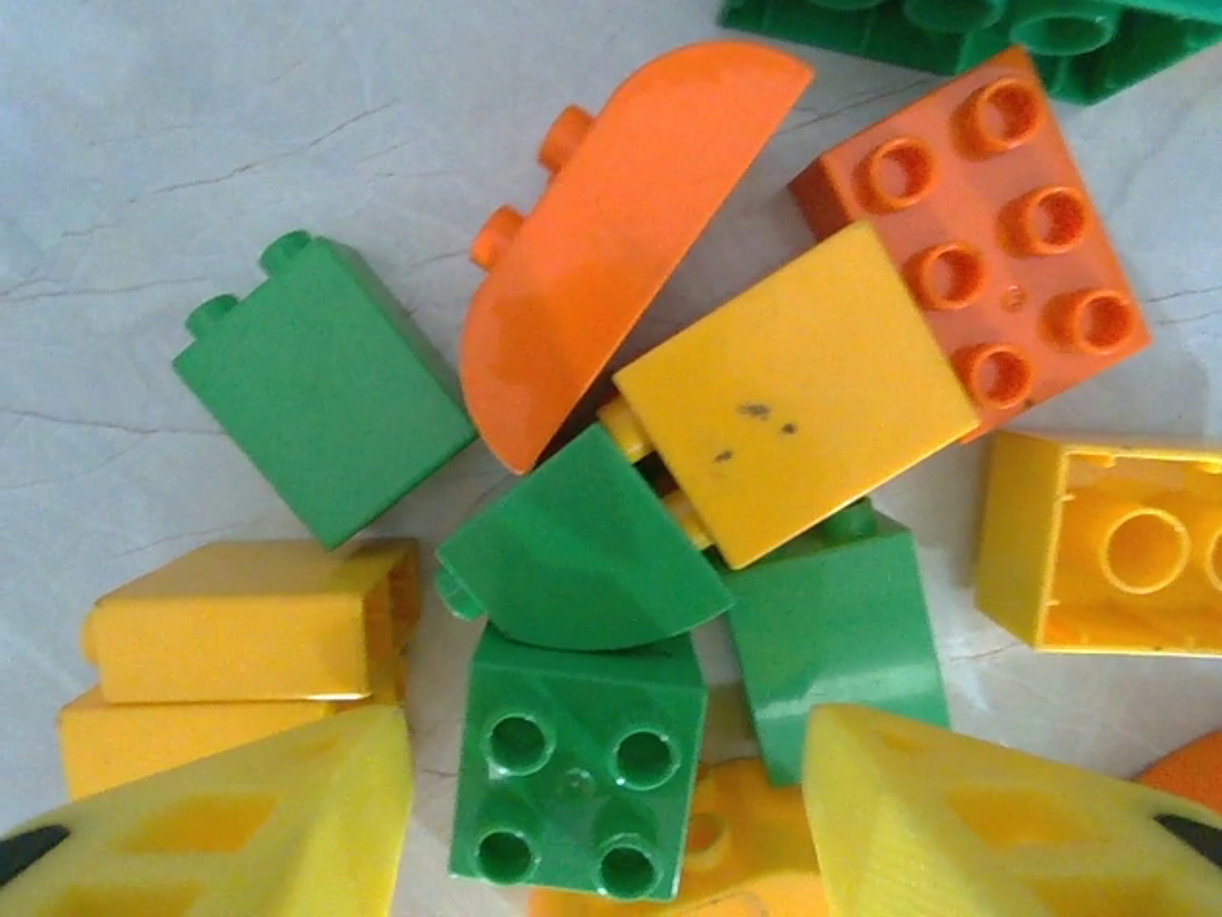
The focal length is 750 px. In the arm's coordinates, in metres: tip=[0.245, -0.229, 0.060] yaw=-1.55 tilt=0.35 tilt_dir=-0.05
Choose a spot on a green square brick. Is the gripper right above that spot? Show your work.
Green square brick: at (573, 765)
Where the gripper would land: (605, 726)
Error right in the picture ≈ -0.004 m
Error up in the picture ≈ -0.005 m
Picture right, in the arm's axes = (cos(yaw), sin(yaw)) = (cos(-1.55), sin(-1.55)) = (0.021, -1.000)
Picture up, in the arm's axes = (-sin(yaw), cos(yaw)) = (1.000, 0.021)
Move = error right × picture right + error up × picture up = -0.004 × (0.021, -1.000) + (-0.005) × (1.000, 0.021) = (-0.005, 0.004) m
Target = tip + move = (0.245, -0.229) + (-0.005, 0.004) = (0.240, -0.225) m
Length of the move = √((-0.005)² + 0.004²) = 0.006 m
Lined up (within 0.02 m)? 0.006 < 0.02, so yes
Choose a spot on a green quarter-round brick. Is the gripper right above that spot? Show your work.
Green quarter-round brick: at (573, 564)
Where the gripper would land: (605, 726)
Error right in the picture ≈ -0.004 m
Error up in the picture ≈ 0.021 m
Picture right, in the arm's axes = (cos(yaw), sin(yaw)) = (cos(-1.55), sin(-1.55)) = (0.021, -1.000)
Picture up, in the arm's axes = (-sin(yaw), cos(yaw)) = (1.000, 0.021)
Move = error right × picture right + error up × picture up = -0.004 × (0.021, -1.000) + 0.021 × (1.000, 0.021) = (0.021, 0.004) m
Target = tip + move = (0.245, -0.229) + (0.021, 0.004) = (0.266, -0.225) m
Length of the move = √(0.021² + 0.004²) = 0.021 m
Lined up (within 0.02 m)? 0.021 ≥ 0.02, so no
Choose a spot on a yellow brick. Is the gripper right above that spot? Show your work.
Yellow brick: at (799, 392)
Where the gripper would land: (605, 726)
Error right in the picture ≈ 0.026 m
Error up in the picture ≈ 0.043 m
Picture right, in the arm's axes = (cos(yaw), sin(yaw)) = (cos(-1.55), sin(-1.55)) = (0.021, -1.000)
Picture up, in the arm's axes = (-sin(yaw), cos(yaw)) = (1.000, 0.021)
Move = error right × picture right + error up × picture up = 0.026 × (0.021, -1.000) + 0.043 × (1.000, 0.021) = (0.044, -0.025) m
Target = tip + move = (0.245, -0.229) + (0.044, -0.025) = (0.289, -0.254) m
Length of the move = √(0.044² + (-0.025)²) = 0.051 m
Lined up (within 0.02 m)? 0.051 ≥ 0.02, so no
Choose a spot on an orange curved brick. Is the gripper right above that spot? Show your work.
Orange curved brick: at (623, 230)
Where the gripper would land: (605, 726)
Error right in the picture ≈ 0.003 m
Error up in the picture ≈ 0.064 m
Picture right, in the arm's axes = (cos(yaw), sin(yaw)) = (cos(-1.55), sin(-1.55)) = (0.021, -1.000)
Picture up, in the arm's axes = (-sin(yaw), cos(yaw)) = (1.000, 0.021)
Move = error right × picture right + error up × picture up = 0.003 × (0.021, -1.000) + 0.064 × (1.000, 0.021) = (0.064, -0.002) m
Target = tip + move = (0.245, -0.229) + (0.064, -0.002) = (0.309, -0.231) m
Length of the move = √(0.064² + (-0.002)²) = 0.064 m
Lined up (within 0.02 m)? 0.064 ≥ 0.02, so no
